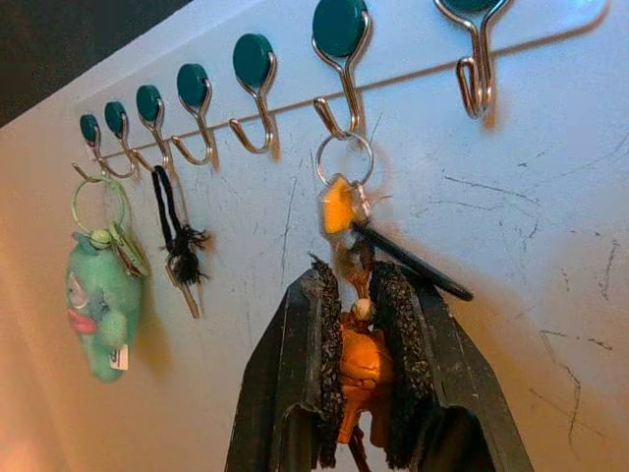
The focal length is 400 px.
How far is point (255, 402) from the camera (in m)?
0.070
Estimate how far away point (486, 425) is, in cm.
6.4
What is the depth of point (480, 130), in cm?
10.5
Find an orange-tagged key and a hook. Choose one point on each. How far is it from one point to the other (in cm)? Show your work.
Orange-tagged key: pixel (337, 201), depth ≈ 12.2 cm
Hook: pixel (477, 93), depth ≈ 10.0 cm
Gap in the image plane ≈ 4.2 cm
Depth gap = 12.2 − 10.0 = 2.2 cm
Distance = √(gap in the image plane² + depth gap²) = √(4.2² + 2.2²) = 4.7 cm
